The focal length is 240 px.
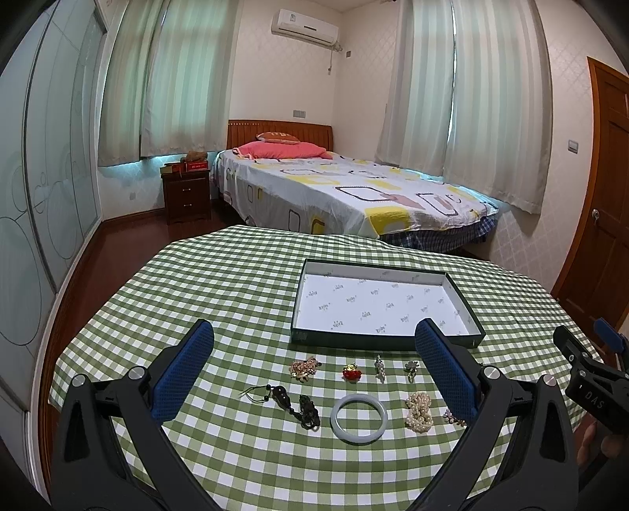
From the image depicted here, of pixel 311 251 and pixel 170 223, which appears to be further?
pixel 170 223

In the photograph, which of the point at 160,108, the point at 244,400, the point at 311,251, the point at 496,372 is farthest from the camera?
the point at 160,108

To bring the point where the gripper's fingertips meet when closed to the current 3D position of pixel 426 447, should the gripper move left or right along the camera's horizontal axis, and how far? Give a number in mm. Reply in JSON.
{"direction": "right", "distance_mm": 132}

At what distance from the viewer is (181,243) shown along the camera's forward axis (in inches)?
23.53

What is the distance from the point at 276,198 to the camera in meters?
1.187

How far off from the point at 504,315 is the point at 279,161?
75.59 inches

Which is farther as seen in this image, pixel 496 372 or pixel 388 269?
pixel 388 269

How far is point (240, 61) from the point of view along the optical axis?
1903mm

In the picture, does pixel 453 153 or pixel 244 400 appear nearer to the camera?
pixel 244 400

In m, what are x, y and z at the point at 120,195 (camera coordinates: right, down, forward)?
(-1.963, -0.595, 1.820)

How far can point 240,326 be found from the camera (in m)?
0.365

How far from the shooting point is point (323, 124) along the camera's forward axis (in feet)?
9.261

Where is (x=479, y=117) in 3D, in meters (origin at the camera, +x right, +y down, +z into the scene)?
(1.263, -1.042, 1.313)

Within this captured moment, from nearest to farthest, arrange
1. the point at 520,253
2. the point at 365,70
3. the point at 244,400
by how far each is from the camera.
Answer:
the point at 244,400 → the point at 520,253 → the point at 365,70

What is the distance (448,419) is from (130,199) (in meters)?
2.763

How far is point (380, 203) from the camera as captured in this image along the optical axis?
86.9cm

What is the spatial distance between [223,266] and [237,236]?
0.531 feet

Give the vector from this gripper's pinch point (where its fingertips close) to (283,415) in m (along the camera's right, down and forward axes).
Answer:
(-0.037, 0.155, 0.107)

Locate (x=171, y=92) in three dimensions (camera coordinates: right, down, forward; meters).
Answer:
(-1.347, -1.527, 1.608)

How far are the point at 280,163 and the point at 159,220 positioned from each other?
53.56 inches

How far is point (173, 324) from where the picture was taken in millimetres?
344

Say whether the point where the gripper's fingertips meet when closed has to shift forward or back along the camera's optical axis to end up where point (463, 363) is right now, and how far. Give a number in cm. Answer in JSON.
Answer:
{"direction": "back", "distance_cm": 5.8}

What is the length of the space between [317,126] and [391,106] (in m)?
1.089

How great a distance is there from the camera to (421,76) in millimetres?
1588

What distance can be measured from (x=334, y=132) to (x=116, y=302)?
3084 mm

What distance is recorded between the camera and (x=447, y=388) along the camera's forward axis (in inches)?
2.90

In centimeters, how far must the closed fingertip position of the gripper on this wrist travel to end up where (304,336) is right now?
22.1
